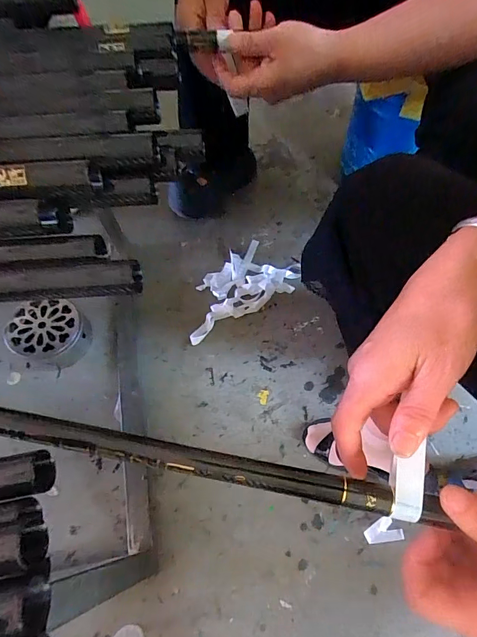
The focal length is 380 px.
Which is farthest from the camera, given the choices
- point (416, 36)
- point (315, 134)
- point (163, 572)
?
point (315, 134)

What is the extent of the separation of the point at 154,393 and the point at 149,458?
540 mm

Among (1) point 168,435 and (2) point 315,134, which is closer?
(1) point 168,435

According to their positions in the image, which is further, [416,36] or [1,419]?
[416,36]

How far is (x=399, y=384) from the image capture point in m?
0.21

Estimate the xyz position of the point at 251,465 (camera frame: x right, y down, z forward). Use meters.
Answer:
(0.008, 0.088, 0.217)

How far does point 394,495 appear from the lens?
0.21 m

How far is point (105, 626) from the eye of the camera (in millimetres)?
568

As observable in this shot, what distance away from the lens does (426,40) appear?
396mm

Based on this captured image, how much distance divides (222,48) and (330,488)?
1.422ft

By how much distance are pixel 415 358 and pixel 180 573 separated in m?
0.59

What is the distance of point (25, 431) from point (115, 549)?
0.53 meters

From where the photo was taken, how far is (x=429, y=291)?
219 mm

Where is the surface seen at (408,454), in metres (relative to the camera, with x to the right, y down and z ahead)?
(0.100, 0.079, 0.206)

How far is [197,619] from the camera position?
565mm

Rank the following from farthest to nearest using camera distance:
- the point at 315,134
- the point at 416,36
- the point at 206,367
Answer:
the point at 315,134 → the point at 206,367 → the point at 416,36

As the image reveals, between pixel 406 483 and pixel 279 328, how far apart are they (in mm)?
603

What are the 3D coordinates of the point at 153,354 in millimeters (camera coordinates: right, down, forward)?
(-170, 76, 779)

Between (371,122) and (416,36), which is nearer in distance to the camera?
(416,36)

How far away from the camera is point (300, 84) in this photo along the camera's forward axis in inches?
17.09

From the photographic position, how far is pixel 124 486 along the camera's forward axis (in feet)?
2.19

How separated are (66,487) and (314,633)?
49.4cm

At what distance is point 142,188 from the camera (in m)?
0.26
